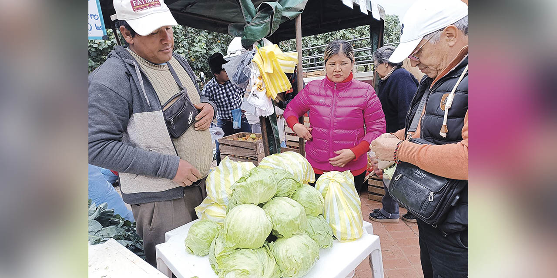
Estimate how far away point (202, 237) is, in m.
1.401
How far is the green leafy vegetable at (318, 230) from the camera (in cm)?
138.2
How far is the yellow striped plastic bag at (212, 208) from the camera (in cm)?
161.9
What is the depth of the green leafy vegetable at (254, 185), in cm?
127.5
